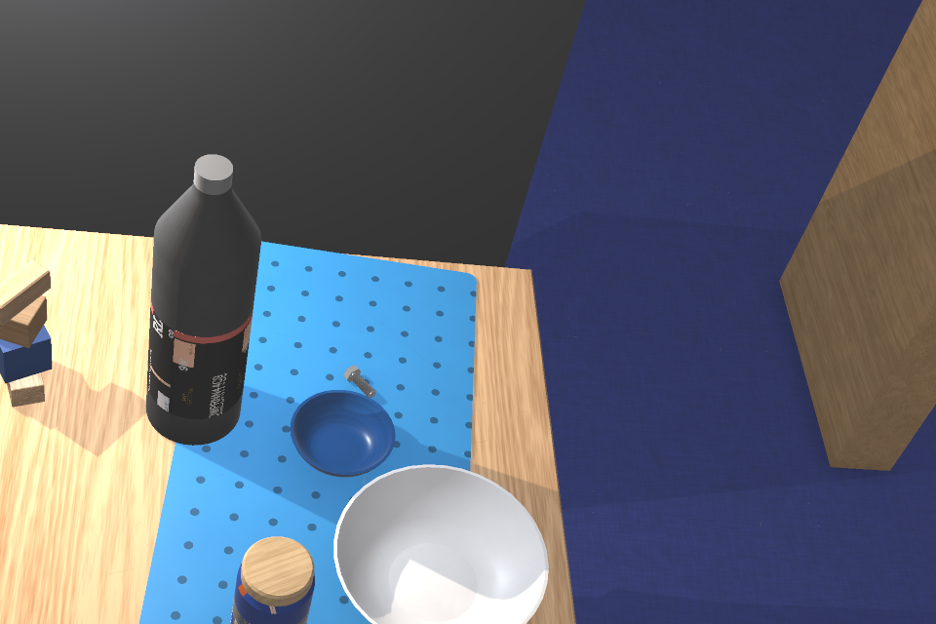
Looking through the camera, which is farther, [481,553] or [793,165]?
[793,165]

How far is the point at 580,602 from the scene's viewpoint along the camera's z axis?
2168 millimetres

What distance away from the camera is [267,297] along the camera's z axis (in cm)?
149.6

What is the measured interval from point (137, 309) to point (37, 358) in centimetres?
14.4

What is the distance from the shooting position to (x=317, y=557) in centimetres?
130.5

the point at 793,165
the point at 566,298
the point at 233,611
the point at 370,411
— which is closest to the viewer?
the point at 233,611

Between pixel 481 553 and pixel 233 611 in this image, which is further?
pixel 481 553

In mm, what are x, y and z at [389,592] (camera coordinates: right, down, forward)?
(-69, 246, 1291)

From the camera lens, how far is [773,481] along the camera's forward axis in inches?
94.10

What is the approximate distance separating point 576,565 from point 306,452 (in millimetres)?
934

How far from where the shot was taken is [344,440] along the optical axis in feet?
4.56

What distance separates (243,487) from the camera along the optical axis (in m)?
1.34

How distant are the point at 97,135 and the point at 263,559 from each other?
628 mm

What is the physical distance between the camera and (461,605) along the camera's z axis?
1.29 m

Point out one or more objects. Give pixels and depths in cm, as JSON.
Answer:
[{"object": "bowl", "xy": [440, 550], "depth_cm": 132.9}]

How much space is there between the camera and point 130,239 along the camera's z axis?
4.976 ft

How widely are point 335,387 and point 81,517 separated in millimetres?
277

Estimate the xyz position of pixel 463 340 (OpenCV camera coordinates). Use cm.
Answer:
(-0.4, 2.9, 150.8)
